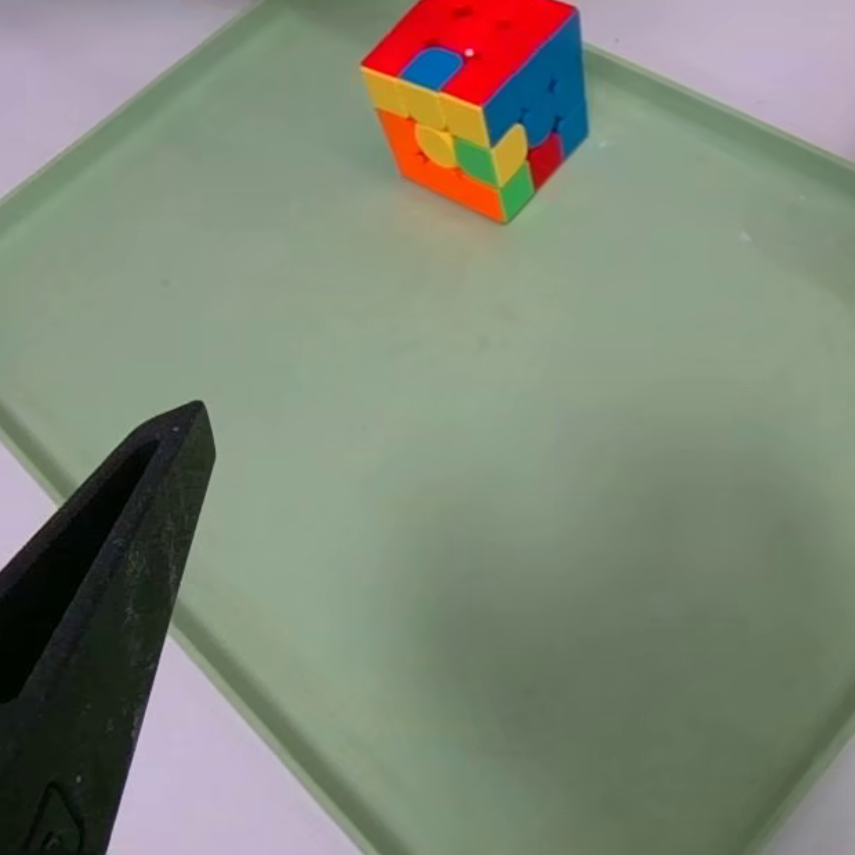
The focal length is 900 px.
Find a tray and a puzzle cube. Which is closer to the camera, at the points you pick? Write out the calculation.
Tray: at (555, 616), depth: about 26.3 cm
Puzzle cube: at (475, 64), depth: about 29.8 cm
Compare the depths: 26.3 < 29.8
Answer: tray
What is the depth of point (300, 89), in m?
0.398
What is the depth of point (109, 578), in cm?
8.4
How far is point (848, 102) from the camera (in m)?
0.339
